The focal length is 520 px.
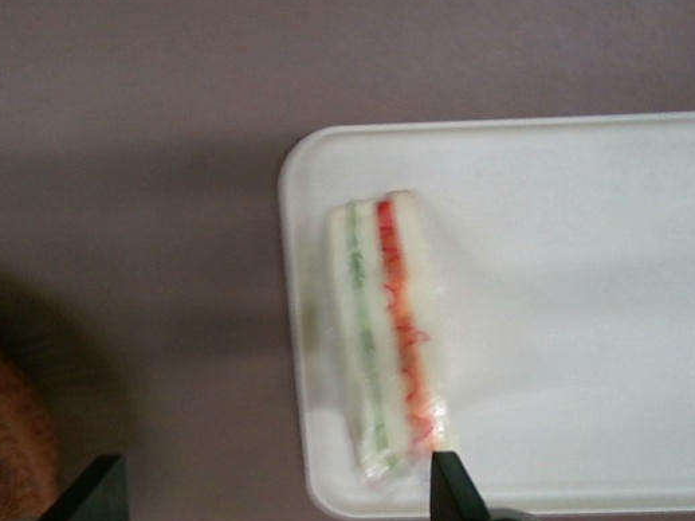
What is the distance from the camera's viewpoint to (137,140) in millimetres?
293

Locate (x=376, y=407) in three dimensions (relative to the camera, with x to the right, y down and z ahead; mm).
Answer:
(14, 72, 250)

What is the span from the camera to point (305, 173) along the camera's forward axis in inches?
11.59

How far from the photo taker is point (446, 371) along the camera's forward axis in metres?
0.33

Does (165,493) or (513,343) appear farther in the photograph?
(165,493)

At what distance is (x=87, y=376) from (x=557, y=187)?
31.7cm

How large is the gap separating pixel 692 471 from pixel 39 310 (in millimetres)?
452

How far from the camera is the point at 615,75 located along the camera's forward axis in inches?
10.94

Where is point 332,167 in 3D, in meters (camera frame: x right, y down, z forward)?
(-0.009, -0.052, 0.294)

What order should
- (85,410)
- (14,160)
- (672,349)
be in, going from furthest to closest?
(85,410) → (672,349) → (14,160)

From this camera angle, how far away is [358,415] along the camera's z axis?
0.26 m

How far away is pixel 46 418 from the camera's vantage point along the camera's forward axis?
323 millimetres

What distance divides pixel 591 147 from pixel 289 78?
169 millimetres

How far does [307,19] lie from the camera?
273mm

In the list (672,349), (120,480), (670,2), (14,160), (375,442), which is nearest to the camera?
(120,480)

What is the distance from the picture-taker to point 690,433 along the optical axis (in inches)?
13.52

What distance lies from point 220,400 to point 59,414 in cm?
11.3

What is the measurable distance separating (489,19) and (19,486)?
36.8 centimetres

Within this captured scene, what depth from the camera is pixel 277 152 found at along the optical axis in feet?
0.96

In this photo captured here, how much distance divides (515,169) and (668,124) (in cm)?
8.4

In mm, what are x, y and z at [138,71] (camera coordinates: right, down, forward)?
(-111, -101, 283)

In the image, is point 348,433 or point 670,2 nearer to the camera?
point 670,2

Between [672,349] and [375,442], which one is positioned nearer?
[375,442]
